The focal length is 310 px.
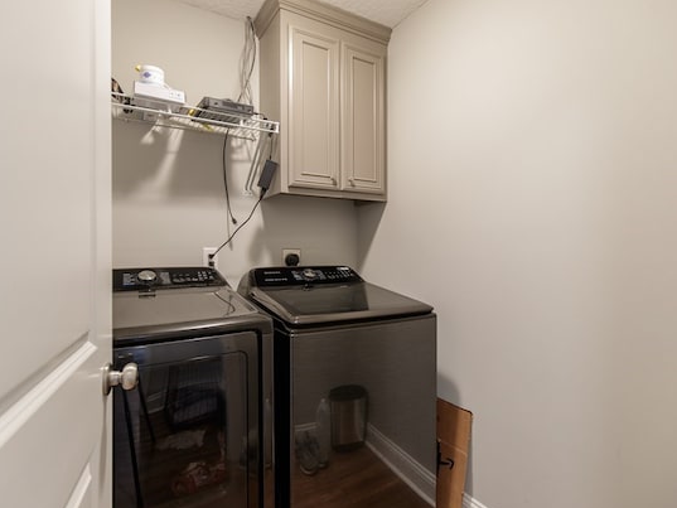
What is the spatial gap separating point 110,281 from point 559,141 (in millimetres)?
1474

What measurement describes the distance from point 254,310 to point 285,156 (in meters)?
0.82

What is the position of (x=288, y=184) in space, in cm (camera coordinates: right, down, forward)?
(-26, -35, 155)

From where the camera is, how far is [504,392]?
133cm

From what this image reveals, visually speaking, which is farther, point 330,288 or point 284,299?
point 330,288

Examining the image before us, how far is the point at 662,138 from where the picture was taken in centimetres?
94

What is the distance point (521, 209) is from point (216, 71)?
5.47 feet

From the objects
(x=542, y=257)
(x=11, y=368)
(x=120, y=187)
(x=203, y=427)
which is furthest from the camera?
(x=120, y=187)

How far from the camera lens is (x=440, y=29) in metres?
1.56

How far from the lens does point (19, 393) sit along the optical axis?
307mm

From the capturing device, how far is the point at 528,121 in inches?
48.7

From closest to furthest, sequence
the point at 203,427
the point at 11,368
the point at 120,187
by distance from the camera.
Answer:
the point at 11,368 → the point at 203,427 → the point at 120,187

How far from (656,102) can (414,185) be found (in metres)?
0.94

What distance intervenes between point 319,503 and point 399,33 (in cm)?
230

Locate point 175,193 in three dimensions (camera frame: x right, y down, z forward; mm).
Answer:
(-858, -319, 1567)

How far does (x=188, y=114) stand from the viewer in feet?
4.83

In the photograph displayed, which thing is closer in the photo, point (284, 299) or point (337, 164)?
point (284, 299)

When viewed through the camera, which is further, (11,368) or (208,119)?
(208,119)

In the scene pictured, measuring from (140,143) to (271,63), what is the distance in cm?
79

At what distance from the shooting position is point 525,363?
1.27m

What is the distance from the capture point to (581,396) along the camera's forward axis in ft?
3.64

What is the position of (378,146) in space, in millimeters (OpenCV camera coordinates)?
(231, -641, 1852)

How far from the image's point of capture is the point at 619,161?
3.35 ft
